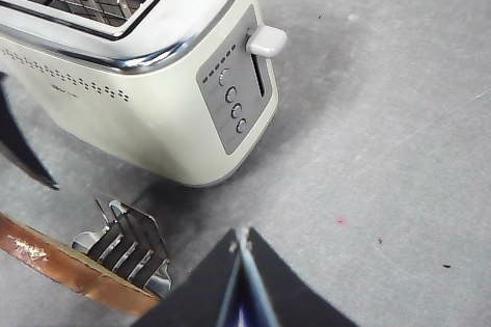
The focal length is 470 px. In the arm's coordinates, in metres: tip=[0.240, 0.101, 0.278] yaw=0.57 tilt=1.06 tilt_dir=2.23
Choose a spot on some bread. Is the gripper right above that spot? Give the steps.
Bread: at (56, 261)
Spot straight below the gripper: below the image
Offset right in the image ≈ -0.131 m
Offset up in the image ≈ 0.070 m
Image right, in the arm's axes = (cos(yaw), sin(yaw)) = (cos(0.57), sin(0.57)) = (0.842, 0.540)
Image up, in the arm's axes = (-sin(yaw), cos(yaw)) = (-0.540, 0.842)
Move = offset right * image right + offset up * image up = -0.131 * (0.842, 0.540) + 0.070 * (-0.540, 0.842) = (-0.148, -0.012) m
Goal = tip + move = (0.240, 0.101) + (-0.148, -0.012) = (0.092, 0.089) m
Distance to move = sqrt((-0.148)^2 + (-0.012)^2) = 0.148 m
Lined up (within 0.02 m)? 0.148 >= 0.02, so no
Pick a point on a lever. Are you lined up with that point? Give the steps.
Lever: at (268, 41)
Spot straight below the gripper: below the image
Offset right in the image ≈ 0.001 m
Offset up in the image ≈ 0.241 m
Image right, in the arm's axes = (cos(yaw), sin(yaw)) = (cos(0.57), sin(0.57)) = (0.842, 0.540)
Image up, in the arm's axes = (-sin(yaw), cos(yaw)) = (-0.540, 0.842)
Move = offset right * image right + offset up * image up = 0.001 * (0.842, 0.540) + 0.241 * (-0.540, 0.842) = (-0.129, 0.203) m
Goal = tip + move = (0.240, 0.101) + (-0.129, 0.203) = (0.111, 0.304) m
Distance to move = sqrt((-0.129)^2 + 0.203^2) = 0.241 m
Lined up (within 0.02 m)? 0.241 >= 0.02, so no
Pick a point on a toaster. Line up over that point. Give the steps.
Toaster: at (129, 38)
Spot straight below the gripper: below the image
Offset right in the image ≈ -0.092 m
Offset up in the image ≈ 0.210 m
Image right, in the arm's axes = (cos(yaw), sin(yaw)) = (cos(0.57), sin(0.57)) = (0.842, 0.540)
Image up, in the arm's axes = (-sin(yaw), cos(yaw)) = (-0.540, 0.842)
Move = offset right * image right + offset up * image up = -0.092 * (0.842, 0.540) + 0.210 * (-0.540, 0.842) = (-0.191, 0.127) m
Goal = tip + move = (0.240, 0.101) + (-0.191, 0.127) = (0.049, 0.228) m
Distance to move = sqrt((-0.191)^2 + 0.127^2) = 0.229 m
Lined up already (within 0.02 m)? 0.229 >= 0.02, so no
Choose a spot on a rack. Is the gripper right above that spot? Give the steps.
Rack: at (125, 239)
Spot straight below the gripper: below the image
Offset right in the image ≈ -0.147 m
Offset up in the image ≈ 0.154 m
Image right, in the arm's axes = (cos(yaw), sin(yaw)) = (cos(0.57), sin(0.57)) = (0.842, 0.540)
Image up, in the arm's axes = (-sin(yaw), cos(yaw)) = (-0.540, 0.842)
Move = offset right * image right + offset up * image up = -0.147 * (0.842, 0.540) + 0.154 * (-0.540, 0.842) = (-0.207, 0.050) m
Goal = tip + move = (0.240, 0.101) + (-0.207, 0.050) = (0.033, 0.151) m
Distance to move = sqrt((-0.207)^2 + 0.050^2) = 0.213 m
Lined up (within 0.02 m)? 0.213 >= 0.02, so no
